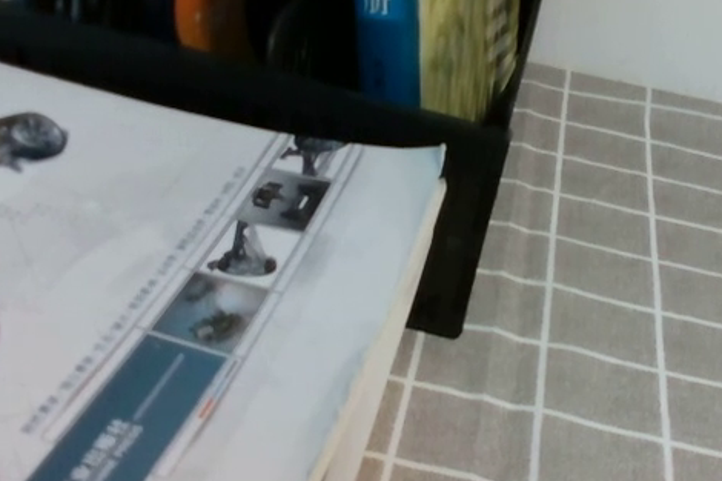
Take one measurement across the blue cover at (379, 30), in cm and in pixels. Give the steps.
Real size ≈ 2.3 cm
Endpoints: (358, 31), (417, 30)
Apparent size = √((417 - 358)² + (31 - 30)²) = 59 px
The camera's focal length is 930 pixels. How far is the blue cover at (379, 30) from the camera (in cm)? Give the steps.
Distance from the camera = focal length · real size / apparent size = 930 · 2.3 / 59 = 36.3 cm
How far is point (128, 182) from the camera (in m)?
0.276
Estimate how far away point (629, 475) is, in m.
0.331
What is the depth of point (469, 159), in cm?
31.3
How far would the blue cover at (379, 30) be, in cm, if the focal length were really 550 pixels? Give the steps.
Distance from the camera = focal length · real size / apparent size = 550 · 2.3 / 59 = 21.4 cm
